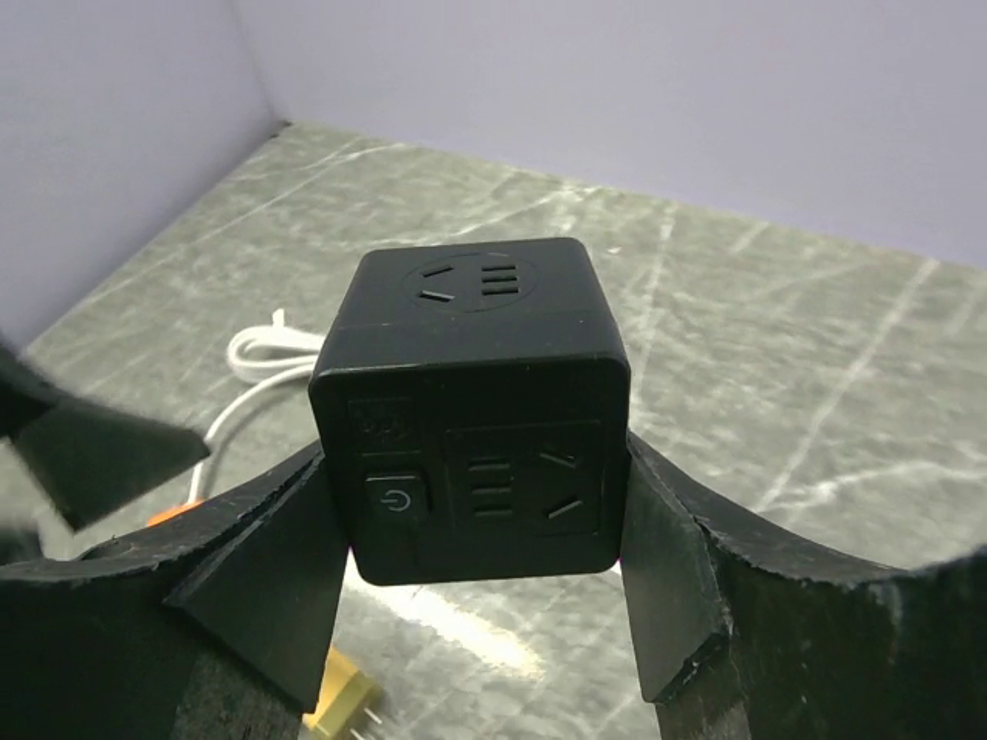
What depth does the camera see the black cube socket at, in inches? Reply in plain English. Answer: Its depth is about 4.3in.
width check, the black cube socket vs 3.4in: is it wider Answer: No.
